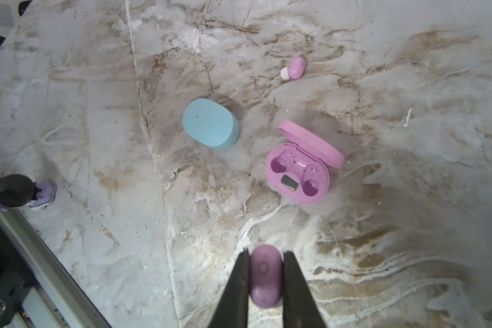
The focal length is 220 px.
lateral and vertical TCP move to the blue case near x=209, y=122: Left: 0.05 m; up: 0.00 m.
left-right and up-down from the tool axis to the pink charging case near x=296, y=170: Right: 0.03 m; down: 0.02 m.
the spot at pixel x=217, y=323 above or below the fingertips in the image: Below.
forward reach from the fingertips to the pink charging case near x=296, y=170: 0.10 m.
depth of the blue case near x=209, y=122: 0.22 m.
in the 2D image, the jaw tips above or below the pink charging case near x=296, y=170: Below.
